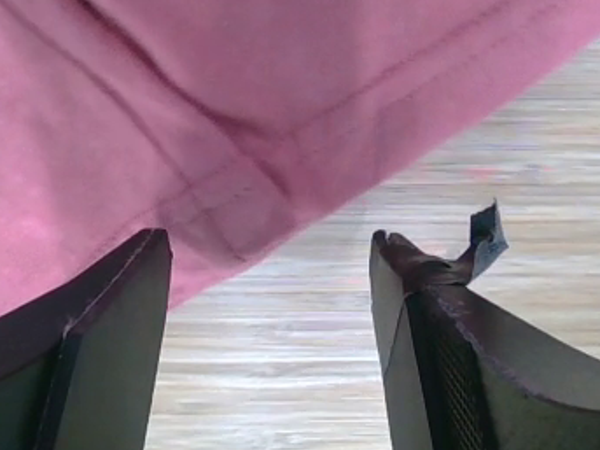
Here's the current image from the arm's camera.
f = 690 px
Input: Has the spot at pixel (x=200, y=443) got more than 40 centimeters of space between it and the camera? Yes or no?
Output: no
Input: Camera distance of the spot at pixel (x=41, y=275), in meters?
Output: 0.171 meters
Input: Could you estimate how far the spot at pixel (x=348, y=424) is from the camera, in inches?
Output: 8.5 inches
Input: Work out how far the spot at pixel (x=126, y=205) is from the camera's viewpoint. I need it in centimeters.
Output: 15.9 centimeters
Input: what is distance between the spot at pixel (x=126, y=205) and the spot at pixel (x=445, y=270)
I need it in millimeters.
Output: 76 millimeters
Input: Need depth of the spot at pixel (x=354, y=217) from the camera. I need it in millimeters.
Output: 165 millimeters
